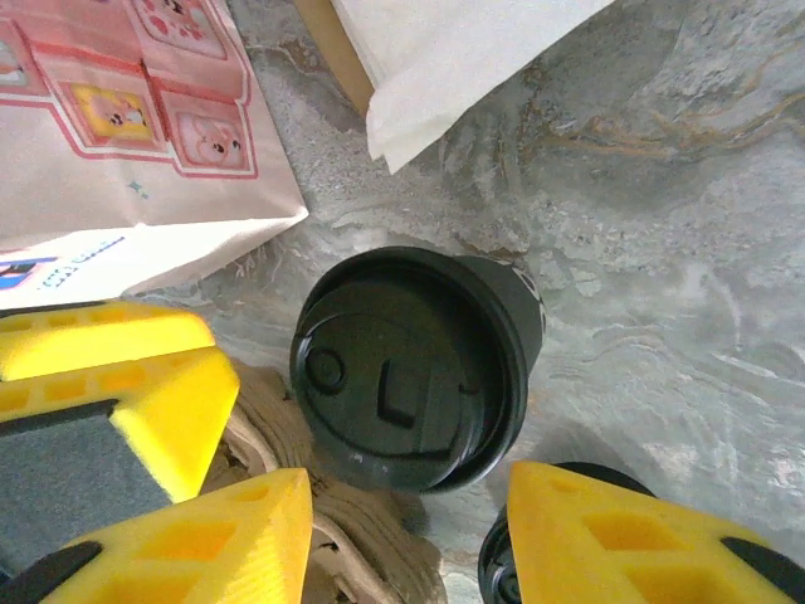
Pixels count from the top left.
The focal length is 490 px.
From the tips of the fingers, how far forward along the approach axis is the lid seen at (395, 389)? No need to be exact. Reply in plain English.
Close to 63 millimeters.
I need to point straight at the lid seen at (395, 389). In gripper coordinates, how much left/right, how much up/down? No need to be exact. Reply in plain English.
Go 4 millimeters to the left and 22 millimeters down.
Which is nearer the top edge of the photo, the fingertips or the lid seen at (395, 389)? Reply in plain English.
The lid seen at (395, 389) is closer to the top edge than the fingertips.
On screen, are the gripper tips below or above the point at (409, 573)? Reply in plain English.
The gripper tips appear above the point at (409, 573) in the photo.
